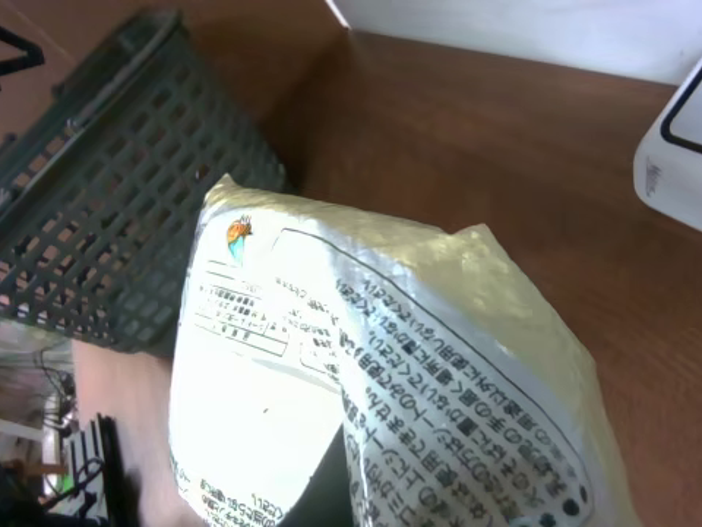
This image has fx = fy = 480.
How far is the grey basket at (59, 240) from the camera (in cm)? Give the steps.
Physical size: about 35.6 cm
Opposite edges: (20, 320), (229, 99)
Apparent size = sqrt((229 - 20)^2 + (320 - 99)^2) = 304 px
Distance = focal length * physical size / apparent size = 480 * 35.6 / 304 = 56.2 cm
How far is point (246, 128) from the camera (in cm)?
63.4
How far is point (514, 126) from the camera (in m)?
0.567
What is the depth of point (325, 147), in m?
0.773
